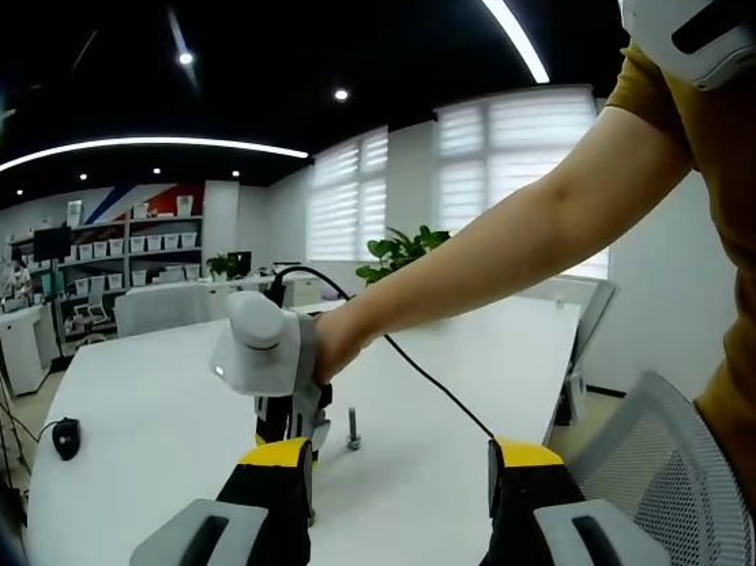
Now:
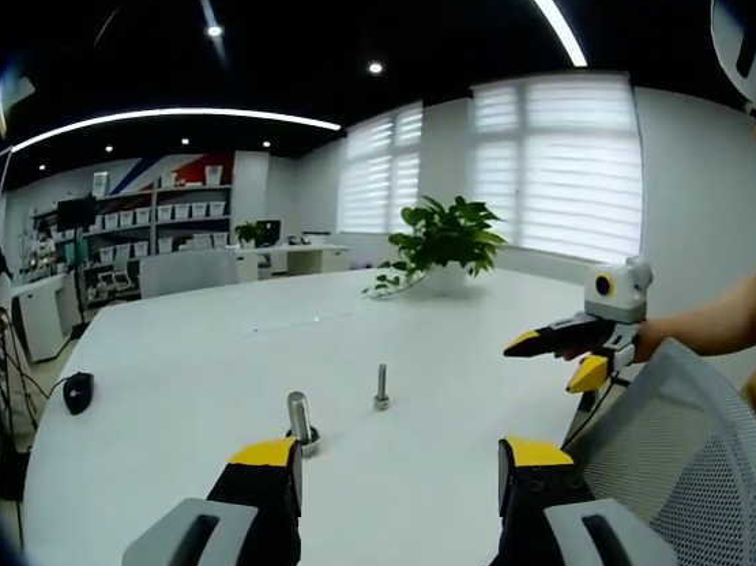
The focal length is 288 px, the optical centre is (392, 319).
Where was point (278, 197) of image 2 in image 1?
[248, 228]
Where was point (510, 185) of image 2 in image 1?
[476, 206]
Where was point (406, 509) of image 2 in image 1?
[382, 540]
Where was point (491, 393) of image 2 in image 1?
[460, 424]
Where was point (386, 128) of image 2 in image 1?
[352, 155]
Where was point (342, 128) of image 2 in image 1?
[309, 156]
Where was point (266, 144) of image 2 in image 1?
[235, 174]
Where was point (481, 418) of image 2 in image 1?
[450, 449]
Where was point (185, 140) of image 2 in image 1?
[157, 170]
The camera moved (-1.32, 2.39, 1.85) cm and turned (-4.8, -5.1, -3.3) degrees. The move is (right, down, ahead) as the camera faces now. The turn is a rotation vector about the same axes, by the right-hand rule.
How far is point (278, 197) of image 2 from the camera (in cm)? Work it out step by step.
In image 1: (248, 228)
Lens distortion: too large to triangulate
Depth ≈ 439.1 cm
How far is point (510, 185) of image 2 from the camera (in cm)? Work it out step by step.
In image 1: (476, 206)
Lens distortion: too large to triangulate
Depth ≈ 208.7 cm
